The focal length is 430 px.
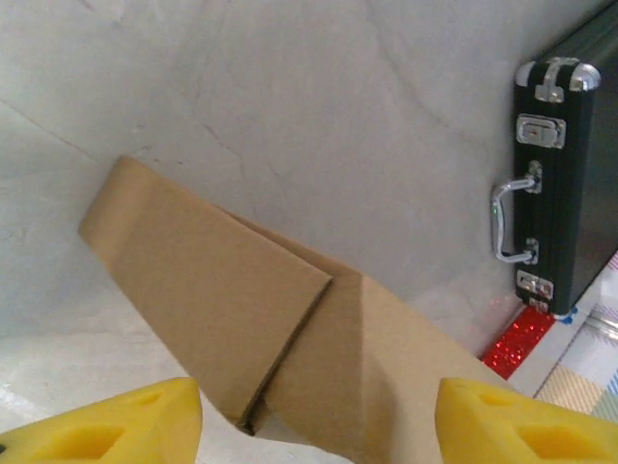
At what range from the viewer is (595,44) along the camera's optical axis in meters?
0.348

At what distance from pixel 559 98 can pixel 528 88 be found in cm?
2.7

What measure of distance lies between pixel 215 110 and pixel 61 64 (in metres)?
0.068

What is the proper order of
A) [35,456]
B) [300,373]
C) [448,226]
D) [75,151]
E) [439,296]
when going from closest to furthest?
1. [35,456]
2. [300,373]
3. [75,151]
4. [448,226]
5. [439,296]

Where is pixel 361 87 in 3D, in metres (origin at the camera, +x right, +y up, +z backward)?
(0.033, 0.089, -0.266)

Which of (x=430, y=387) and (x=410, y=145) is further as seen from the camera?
(x=410, y=145)

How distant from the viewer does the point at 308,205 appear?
27.1 centimetres

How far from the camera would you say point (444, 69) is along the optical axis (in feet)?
1.017

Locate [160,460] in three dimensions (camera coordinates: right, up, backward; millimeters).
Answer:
(-25, -38, -70)

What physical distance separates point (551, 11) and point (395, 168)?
220mm

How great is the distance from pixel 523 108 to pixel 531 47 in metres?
0.055

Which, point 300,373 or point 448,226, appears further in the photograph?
point 448,226

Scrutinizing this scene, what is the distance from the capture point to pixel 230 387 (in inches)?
3.97

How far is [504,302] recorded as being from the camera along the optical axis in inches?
20.58

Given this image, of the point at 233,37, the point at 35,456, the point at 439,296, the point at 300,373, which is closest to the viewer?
the point at 35,456

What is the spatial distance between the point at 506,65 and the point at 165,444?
0.387 m

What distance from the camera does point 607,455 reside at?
6.0cm

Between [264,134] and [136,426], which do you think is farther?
[264,134]

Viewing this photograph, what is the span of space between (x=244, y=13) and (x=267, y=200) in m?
0.097

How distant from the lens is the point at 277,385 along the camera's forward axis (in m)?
0.097

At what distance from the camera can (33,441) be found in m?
0.064

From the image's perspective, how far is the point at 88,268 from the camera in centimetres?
19.9

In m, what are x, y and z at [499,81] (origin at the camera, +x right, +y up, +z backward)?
(0.162, 0.127, -0.358)
